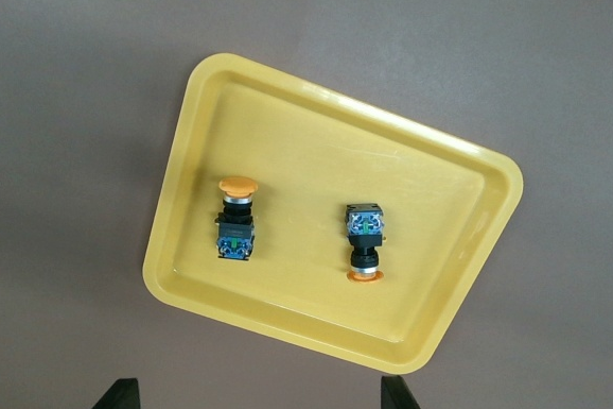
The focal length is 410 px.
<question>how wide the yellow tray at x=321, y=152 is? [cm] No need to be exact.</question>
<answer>approx. 33 centimeters</answer>
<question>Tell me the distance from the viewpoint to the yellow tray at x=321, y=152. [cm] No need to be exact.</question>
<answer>approx. 41 centimeters</answer>
